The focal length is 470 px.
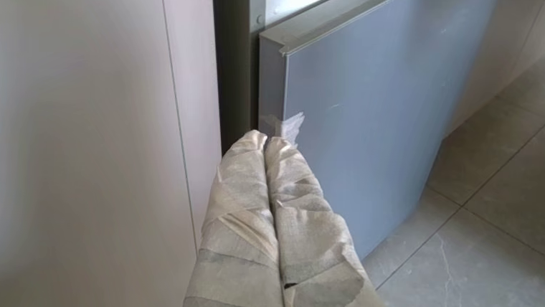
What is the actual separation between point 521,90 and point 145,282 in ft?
5.377

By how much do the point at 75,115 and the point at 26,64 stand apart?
79mm

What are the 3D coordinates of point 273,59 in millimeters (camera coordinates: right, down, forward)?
(-2, -113, 573)

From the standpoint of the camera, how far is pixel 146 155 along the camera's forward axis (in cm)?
58.0

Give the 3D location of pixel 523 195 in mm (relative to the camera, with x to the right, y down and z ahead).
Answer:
(736, 126, 1483)

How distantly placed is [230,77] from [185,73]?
92mm

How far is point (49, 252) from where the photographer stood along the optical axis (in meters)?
0.538

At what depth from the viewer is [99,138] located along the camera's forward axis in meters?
0.509

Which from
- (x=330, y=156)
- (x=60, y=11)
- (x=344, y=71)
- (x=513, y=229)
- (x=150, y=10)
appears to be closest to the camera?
(x=60, y=11)

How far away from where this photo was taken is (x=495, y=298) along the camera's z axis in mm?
1222

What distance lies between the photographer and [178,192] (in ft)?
2.192

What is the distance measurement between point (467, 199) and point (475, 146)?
245 millimetres

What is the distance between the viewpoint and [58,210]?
51.6 cm

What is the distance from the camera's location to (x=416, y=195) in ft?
4.213

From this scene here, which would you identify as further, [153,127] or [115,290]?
[115,290]

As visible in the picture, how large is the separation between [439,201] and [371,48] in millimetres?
882

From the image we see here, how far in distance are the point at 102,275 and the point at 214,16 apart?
0.382 m

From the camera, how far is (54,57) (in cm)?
42.1

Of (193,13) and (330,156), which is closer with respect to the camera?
(193,13)

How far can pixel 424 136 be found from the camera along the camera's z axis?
1.068m

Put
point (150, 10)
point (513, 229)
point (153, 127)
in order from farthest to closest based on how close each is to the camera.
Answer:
point (513, 229) → point (153, 127) → point (150, 10)

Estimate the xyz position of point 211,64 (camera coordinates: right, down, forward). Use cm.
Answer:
(-7.9, -11.0, 58.6)
